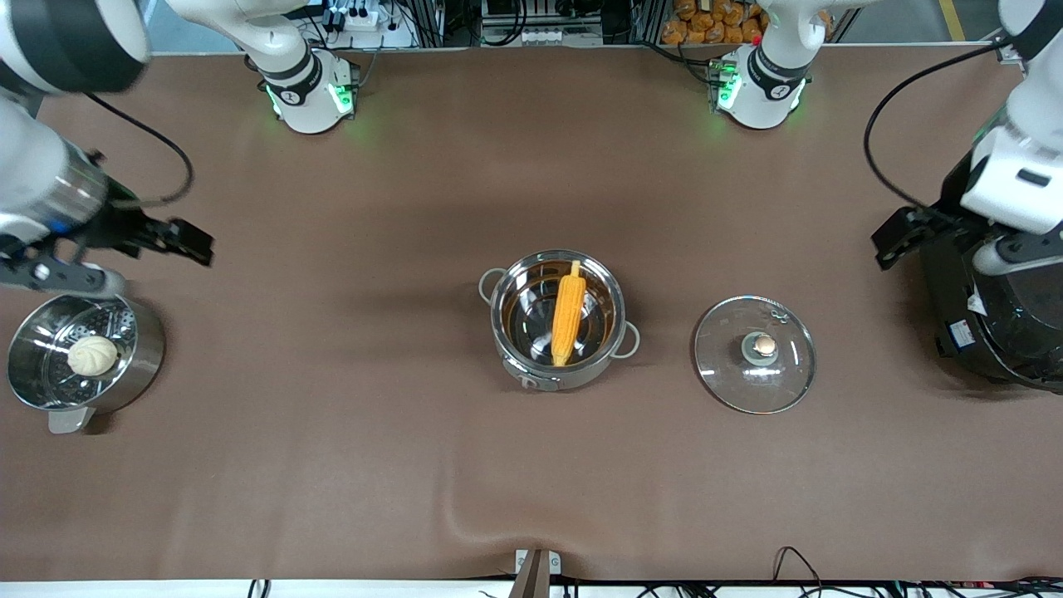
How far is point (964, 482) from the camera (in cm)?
98.1
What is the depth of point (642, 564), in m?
0.948
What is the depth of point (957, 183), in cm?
51.4
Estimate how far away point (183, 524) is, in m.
0.990
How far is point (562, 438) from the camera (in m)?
1.028
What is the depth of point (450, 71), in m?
1.329
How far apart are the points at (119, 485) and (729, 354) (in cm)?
117.2
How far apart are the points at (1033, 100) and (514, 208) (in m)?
0.887
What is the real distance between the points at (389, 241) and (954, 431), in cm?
116.6
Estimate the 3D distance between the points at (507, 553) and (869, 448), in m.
0.687
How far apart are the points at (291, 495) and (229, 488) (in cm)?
11.7
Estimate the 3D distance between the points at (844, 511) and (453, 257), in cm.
87.9
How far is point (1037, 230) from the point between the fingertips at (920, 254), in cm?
20.7
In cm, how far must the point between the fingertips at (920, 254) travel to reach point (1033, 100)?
24.7
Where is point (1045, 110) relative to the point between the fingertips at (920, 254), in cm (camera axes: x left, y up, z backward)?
6.4, 9.0, 22.3
